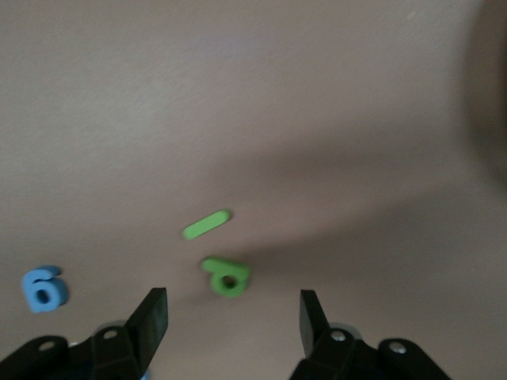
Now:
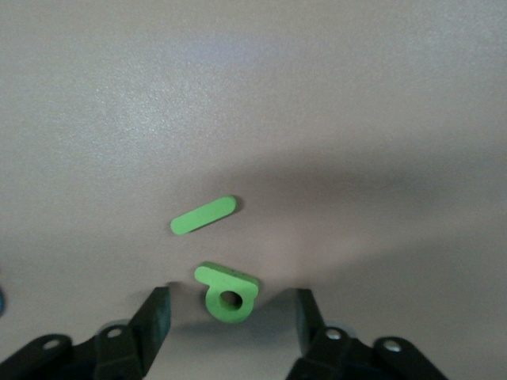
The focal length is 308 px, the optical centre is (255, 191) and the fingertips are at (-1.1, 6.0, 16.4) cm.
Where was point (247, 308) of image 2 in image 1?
[242, 286]
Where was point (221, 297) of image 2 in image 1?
[222, 279]
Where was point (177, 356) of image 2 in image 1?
[188, 328]
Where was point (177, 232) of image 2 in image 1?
[186, 237]
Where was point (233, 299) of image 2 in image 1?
[232, 280]
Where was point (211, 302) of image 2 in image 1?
[215, 284]
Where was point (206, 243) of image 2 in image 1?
[209, 243]
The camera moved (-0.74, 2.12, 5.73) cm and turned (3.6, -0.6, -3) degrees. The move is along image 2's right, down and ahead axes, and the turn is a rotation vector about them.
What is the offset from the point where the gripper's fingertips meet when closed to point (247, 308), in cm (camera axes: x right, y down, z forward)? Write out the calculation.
Same point in image 1: (242, 286)
Lens distortion: small
Corrected for the turn = (242, 286) rotated by (-3.6, 0.6, 3) degrees = (239, 307)
Shift in x = 239 − 247 = -8 px, too small to triangulate
Estimated depth ≈ 15.0 cm
Right of the camera = (x − centre x) × depth ÷ focal length = (247 − 255) × 15.0 ÷ 308 = -0.4 cm
Down from the camera = (y − centre y) × depth ÷ focal length = (308 − 191) × 15.0 ÷ 308 = 5.7 cm
Offset = (right, down, depth) − fingertips = (-0.4, 5.7, 15.0) − (-1.1, 6.0, 16.4) = (0.7, -0.3, -1.4) cm
Between the fingers? yes
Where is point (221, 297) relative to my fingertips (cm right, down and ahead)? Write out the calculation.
Same point in image 1: (222, 279)
Lens distortion: small
Corrected for the turn = (222, 279) rotated by (-3.6, 0.6, 3) degrees = (219, 298)
Shift in x = 219 − 221 = -2 px, too small to triangulate
Estimated depth ≈ 15.4 cm
Right of the camera = (x − centre x) × depth ÷ focal length = (221 − 255) × 15.4 ÷ 308 = -1.7 cm
Down from the camera = (y − centre y) × depth ÷ focal length = (297 − 191) × 15.4 ÷ 308 = 5.3 cm
Offset = (right, down, depth) − fingertips = (-1.7, 5.3, 15.4) − (-1.1, 6.0, 16.4) = (-0.6, -0.7, -1.0) cm
Between the fingers? yes
